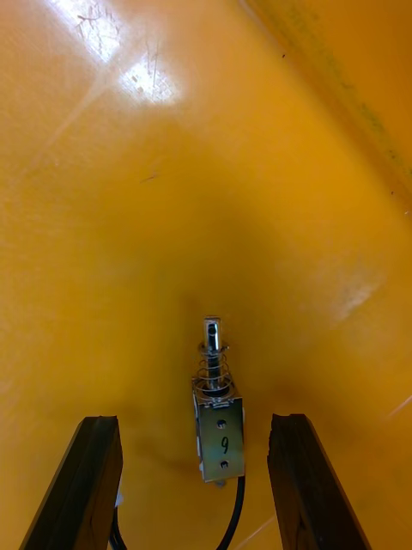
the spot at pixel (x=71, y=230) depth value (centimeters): 9.6
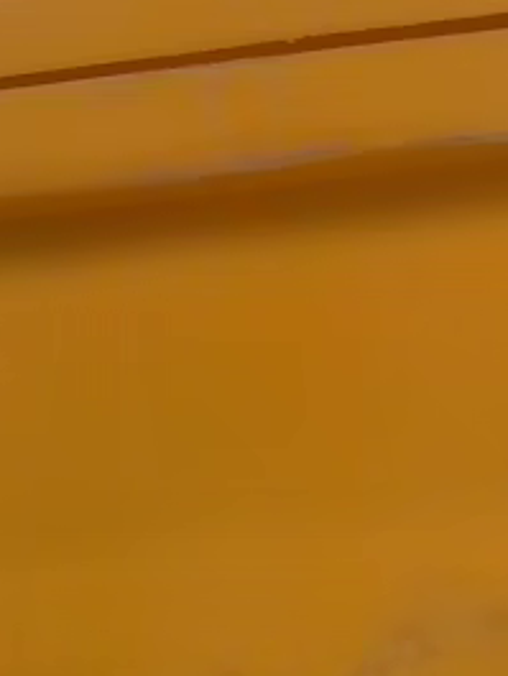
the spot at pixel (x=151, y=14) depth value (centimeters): 15.8
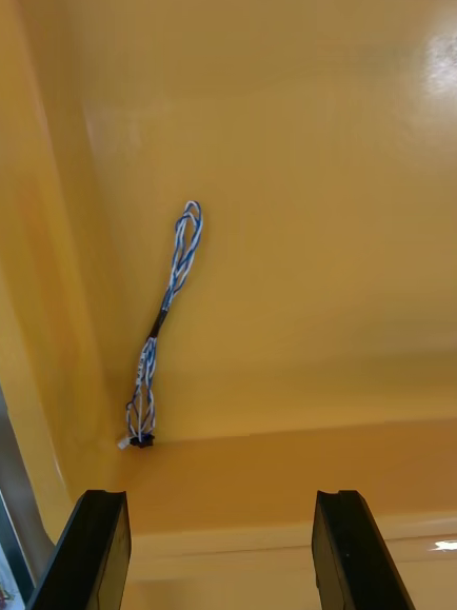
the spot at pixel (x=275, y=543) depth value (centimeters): 20.8
